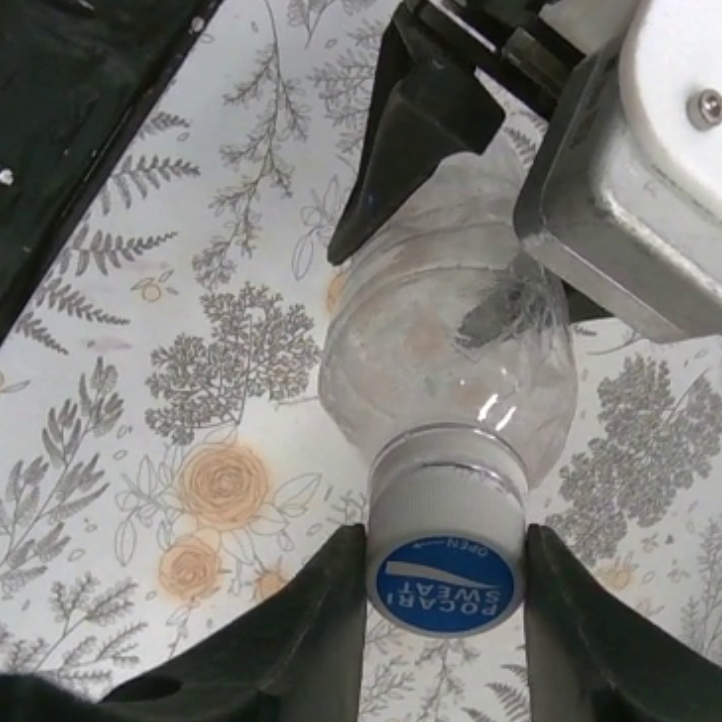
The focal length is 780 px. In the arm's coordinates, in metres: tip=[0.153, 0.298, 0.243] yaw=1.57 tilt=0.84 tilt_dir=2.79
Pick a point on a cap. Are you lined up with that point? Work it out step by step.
Cap: pixel (445, 554)
Spot straight below the gripper: (447, 543)
Offset right in the image: about -0.006 m
Offset up in the image: about 0.002 m
Image right, in the arm's axes = (cos(yaw), sin(yaw)) = (cos(1.57), sin(1.57)) = (0.001, 1.000)
Image up, in the arm's axes = (-sin(yaw), cos(yaw)) = (-1.000, 0.001)
Move = offset right * image right + offset up * image up = -0.006 * (0.001, 1.000) + 0.002 * (-1.000, 0.001) = (-0.002, -0.006) m
Target = tip + move = (0.153, 0.298) + (-0.002, -0.006) = (0.151, 0.292) m
Length of the move = sqrt((-0.002)^2 + (-0.006)^2) = 0.006 m
Lined up (within 0.02 m)? 0.006 < 0.02, so yes
